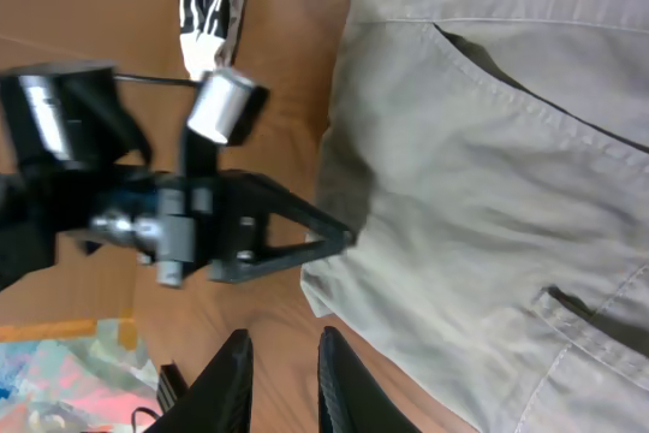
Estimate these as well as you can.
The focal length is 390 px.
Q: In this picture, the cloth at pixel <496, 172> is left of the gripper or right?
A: right
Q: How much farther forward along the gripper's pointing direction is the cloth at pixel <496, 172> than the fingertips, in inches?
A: 4.1 in
